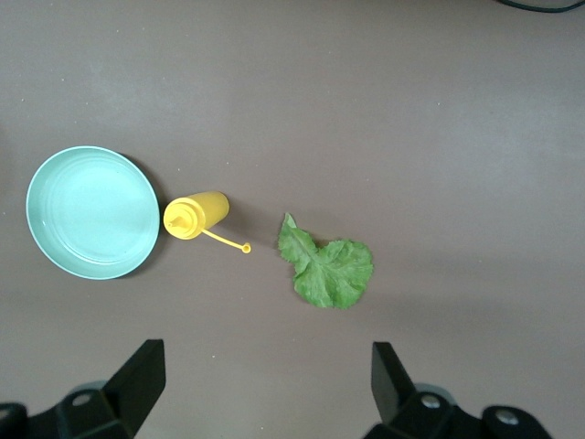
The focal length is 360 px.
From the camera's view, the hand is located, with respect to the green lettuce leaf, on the left.
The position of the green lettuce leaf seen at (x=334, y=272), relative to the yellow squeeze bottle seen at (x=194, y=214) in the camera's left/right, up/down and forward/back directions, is 7 inches to the right, 3 inches down and 6 inches forward.
